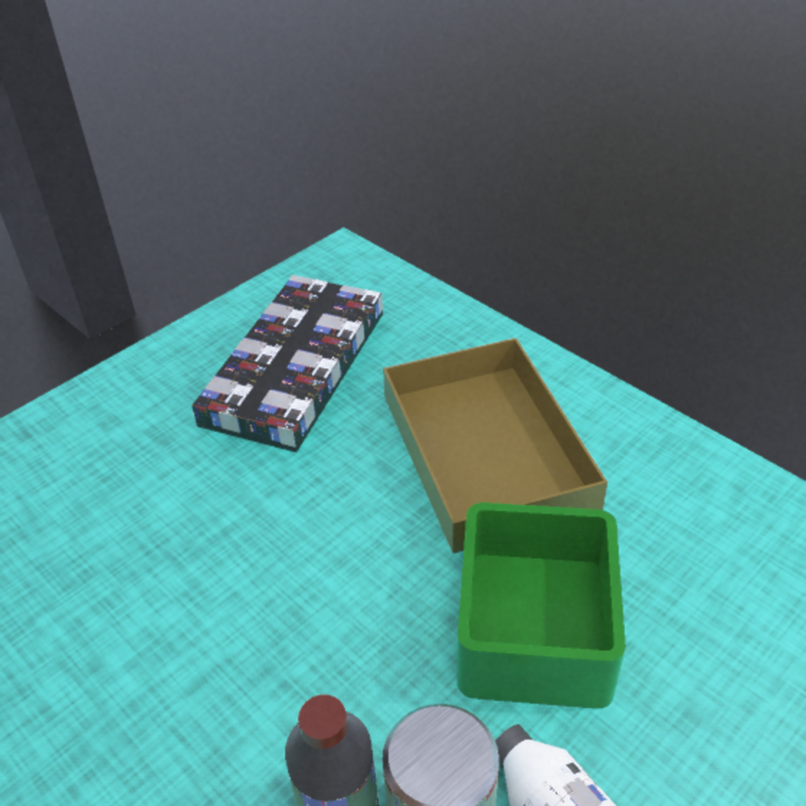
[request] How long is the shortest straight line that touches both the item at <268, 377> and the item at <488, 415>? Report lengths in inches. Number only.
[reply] 2
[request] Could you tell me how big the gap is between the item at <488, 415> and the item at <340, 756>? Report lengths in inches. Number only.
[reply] 9
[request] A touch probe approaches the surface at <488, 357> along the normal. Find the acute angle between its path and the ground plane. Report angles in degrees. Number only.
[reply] 0
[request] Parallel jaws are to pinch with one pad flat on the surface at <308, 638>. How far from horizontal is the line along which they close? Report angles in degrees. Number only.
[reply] 90
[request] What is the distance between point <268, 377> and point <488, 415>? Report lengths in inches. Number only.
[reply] 9
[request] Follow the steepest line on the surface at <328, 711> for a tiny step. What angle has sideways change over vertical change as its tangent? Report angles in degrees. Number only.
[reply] 90
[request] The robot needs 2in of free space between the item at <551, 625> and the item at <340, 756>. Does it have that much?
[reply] Yes
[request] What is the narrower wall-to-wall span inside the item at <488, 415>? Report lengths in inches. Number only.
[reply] 6
